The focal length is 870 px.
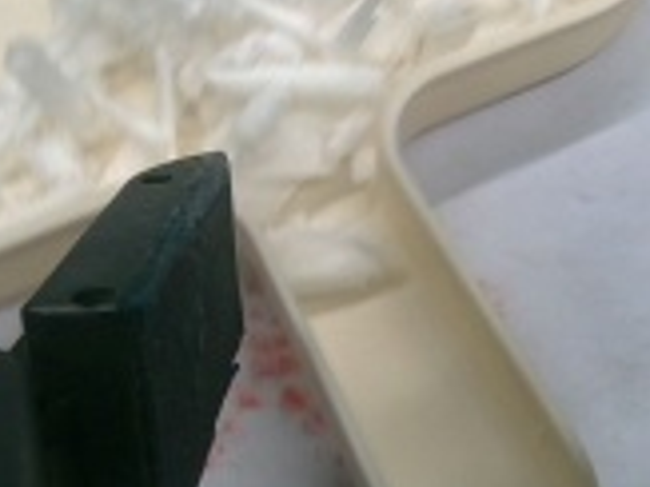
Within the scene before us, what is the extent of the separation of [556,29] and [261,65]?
49 millimetres

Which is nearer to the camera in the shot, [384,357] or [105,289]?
[105,289]

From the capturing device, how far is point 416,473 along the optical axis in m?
0.129

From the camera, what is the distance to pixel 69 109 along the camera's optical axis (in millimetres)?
145

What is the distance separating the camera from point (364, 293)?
5.61 inches

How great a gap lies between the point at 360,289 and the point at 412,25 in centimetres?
4.5

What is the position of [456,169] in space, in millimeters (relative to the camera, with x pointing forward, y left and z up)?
(153, -24, 13)

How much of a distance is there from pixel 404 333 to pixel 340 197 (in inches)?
1.04

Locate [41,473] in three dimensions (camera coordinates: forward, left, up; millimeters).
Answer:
(69, 22, -18)

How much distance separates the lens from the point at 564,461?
0.418 feet

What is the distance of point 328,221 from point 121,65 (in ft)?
0.137

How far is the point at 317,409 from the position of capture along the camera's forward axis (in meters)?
0.134

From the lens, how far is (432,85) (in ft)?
0.463

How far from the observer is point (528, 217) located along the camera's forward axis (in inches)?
5.80

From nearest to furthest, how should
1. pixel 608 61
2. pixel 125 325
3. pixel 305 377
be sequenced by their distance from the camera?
pixel 125 325
pixel 305 377
pixel 608 61

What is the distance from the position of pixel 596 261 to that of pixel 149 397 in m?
0.090

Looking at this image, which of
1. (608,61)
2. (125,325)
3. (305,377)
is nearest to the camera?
(125,325)

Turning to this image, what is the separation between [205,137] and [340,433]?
5.3 cm

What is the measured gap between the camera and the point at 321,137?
144mm

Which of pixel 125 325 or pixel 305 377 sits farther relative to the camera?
pixel 305 377

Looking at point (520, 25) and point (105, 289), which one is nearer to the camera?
point (105, 289)

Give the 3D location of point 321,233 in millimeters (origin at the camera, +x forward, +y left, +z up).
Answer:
(146, 0, 2)

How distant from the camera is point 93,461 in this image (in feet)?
0.260
